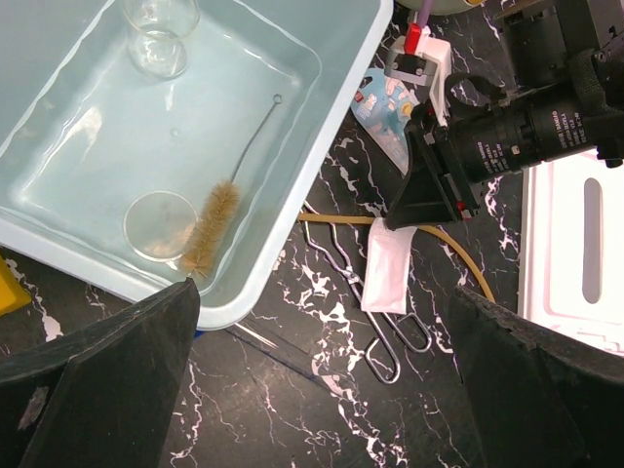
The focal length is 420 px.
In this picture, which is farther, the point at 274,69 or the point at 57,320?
the point at 274,69

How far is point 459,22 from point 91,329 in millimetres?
576

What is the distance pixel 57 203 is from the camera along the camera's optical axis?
350 millimetres

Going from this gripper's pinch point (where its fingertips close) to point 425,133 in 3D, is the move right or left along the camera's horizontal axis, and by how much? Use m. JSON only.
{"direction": "right", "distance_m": 0.089}

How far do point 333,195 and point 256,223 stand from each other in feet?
0.44

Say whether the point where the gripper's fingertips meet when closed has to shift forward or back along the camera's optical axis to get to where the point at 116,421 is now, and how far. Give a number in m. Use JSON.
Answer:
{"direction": "back", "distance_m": 0.057}

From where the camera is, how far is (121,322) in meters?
0.10

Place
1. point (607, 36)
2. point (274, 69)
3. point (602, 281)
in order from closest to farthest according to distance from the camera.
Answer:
1. point (607, 36)
2. point (274, 69)
3. point (602, 281)

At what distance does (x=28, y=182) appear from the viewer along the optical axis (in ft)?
1.13

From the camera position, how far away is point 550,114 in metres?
0.30

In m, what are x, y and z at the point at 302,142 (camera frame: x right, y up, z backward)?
(-0.007, 0.069, -0.320)

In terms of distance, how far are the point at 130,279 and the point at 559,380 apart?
212mm

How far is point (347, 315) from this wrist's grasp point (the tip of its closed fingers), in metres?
0.29

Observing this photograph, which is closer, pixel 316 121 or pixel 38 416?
pixel 38 416

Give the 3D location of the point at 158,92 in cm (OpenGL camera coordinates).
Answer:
(-14.0, 12.9, -38.9)

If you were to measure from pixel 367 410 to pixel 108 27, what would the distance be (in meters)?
0.43

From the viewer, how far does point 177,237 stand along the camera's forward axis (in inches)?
14.81

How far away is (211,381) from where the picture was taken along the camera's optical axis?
1.233 feet

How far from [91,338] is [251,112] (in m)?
0.35

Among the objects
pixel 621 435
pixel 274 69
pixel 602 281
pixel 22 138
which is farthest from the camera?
pixel 602 281

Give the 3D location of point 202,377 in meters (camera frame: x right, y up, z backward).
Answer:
(-0.097, -0.127, -0.374)

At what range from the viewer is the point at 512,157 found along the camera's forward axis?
0.33 m

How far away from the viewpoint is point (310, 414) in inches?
15.85

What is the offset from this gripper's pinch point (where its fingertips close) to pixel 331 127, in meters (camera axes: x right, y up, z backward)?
(0.011, 0.091, -0.135)

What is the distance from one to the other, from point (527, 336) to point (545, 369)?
12 millimetres

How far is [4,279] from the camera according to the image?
0.32m

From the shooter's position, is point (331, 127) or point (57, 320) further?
point (57, 320)
